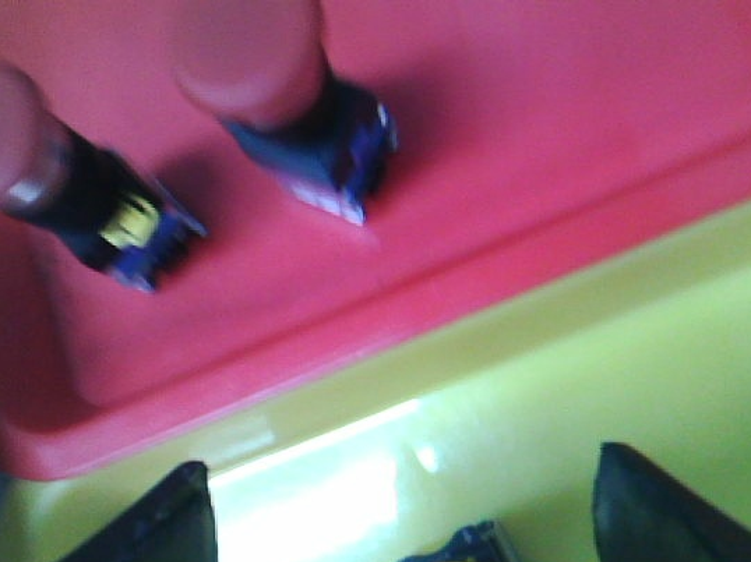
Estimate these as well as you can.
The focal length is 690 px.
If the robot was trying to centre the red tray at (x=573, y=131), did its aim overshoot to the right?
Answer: No
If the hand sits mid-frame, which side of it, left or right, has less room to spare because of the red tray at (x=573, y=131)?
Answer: Right
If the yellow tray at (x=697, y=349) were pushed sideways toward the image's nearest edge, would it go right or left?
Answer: Right
